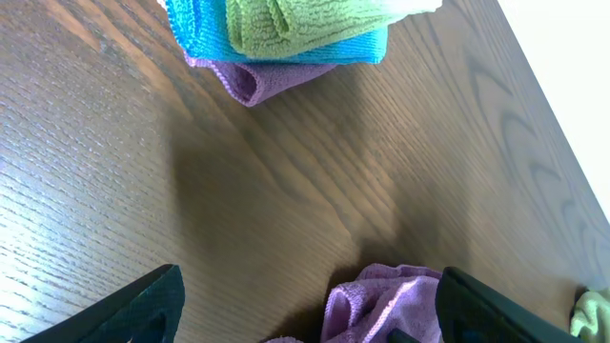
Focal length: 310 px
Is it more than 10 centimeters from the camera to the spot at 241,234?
yes
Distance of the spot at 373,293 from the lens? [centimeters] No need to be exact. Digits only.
24
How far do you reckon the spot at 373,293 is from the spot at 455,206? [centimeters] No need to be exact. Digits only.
17
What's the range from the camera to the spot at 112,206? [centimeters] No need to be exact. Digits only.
18
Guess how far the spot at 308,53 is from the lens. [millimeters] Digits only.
182
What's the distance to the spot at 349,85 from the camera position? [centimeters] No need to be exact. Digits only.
26
